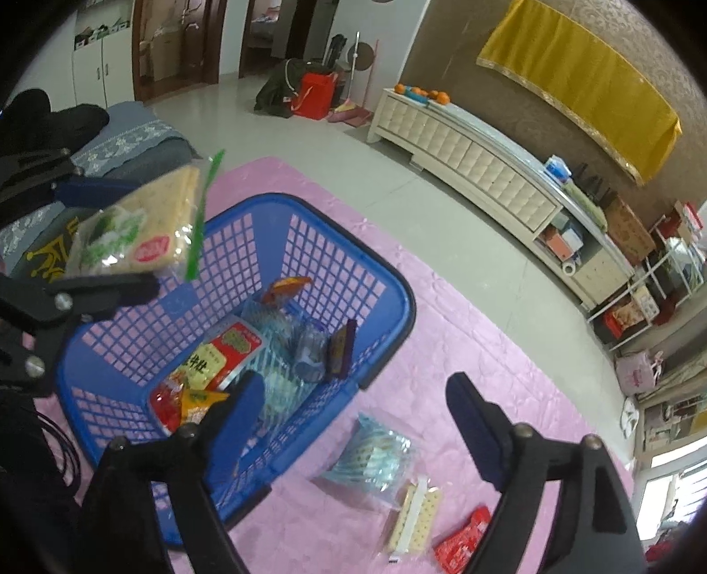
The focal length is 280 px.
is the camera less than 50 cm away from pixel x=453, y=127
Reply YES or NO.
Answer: NO
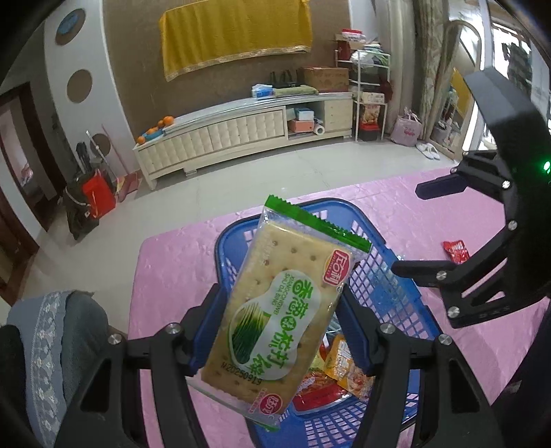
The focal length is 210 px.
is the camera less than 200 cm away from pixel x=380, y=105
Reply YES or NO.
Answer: YES
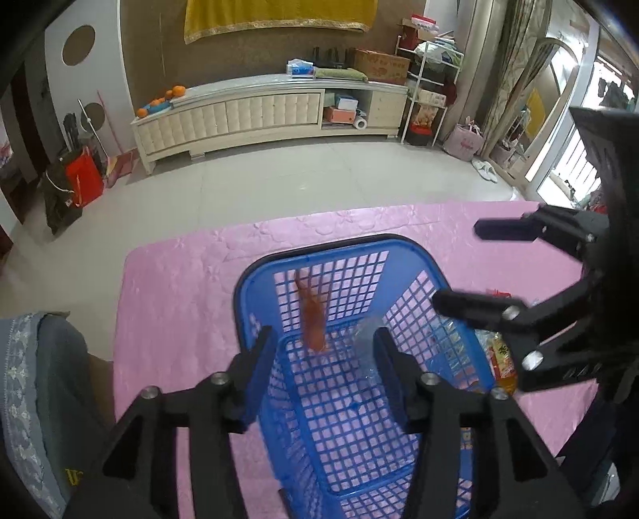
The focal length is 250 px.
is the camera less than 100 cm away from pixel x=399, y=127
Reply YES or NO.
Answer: NO
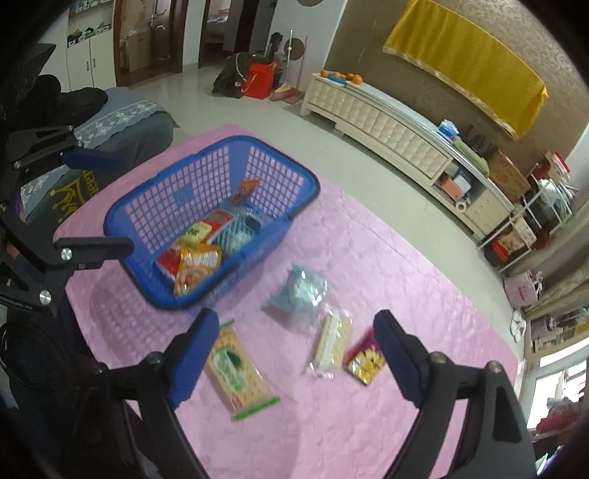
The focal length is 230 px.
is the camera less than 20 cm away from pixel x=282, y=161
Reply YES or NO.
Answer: NO
